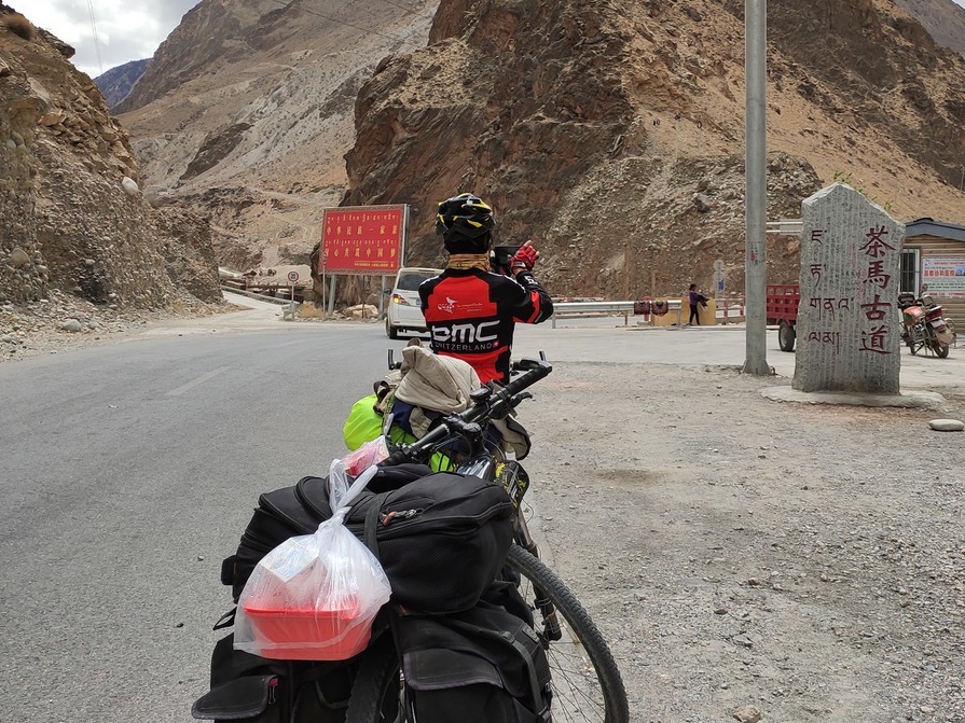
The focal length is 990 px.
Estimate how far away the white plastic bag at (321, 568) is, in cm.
179.4
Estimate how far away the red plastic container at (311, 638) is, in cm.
178.4
